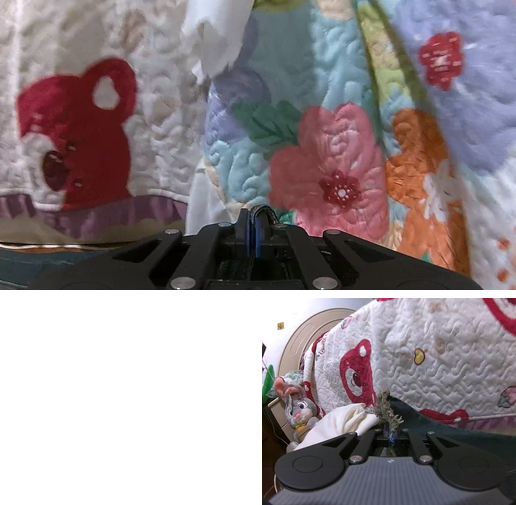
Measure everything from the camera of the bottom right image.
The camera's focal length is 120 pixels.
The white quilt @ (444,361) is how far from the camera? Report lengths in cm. It's about 26.8 centimeters away.
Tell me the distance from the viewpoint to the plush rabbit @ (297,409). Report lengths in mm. Approximately 479 millimeters.
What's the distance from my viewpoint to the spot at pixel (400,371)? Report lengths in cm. Looks like 34.1 centimeters.
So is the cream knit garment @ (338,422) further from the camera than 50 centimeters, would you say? Nope.
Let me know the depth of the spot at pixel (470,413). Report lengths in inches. The spot at pixel (470,413) sits about 11.0 inches away.
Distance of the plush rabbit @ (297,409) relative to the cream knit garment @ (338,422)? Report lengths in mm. About 431 millimeters, straight-line.
